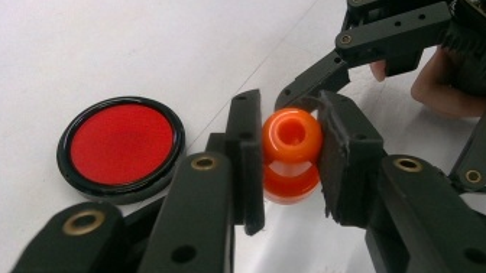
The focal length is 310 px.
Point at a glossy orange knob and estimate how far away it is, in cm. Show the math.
Location: (291, 129)
Edge pixels: (292, 109), (292, 202)
Size in pixels = 202 − 109 = 93 px
Physical size ≈ 3.4 cm
Distance from the camera = focal length × physical size / size in pixels = 310 × 3.4 / 93 = 11.3 cm
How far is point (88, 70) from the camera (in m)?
0.220
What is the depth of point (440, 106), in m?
0.189
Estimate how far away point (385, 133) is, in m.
0.219
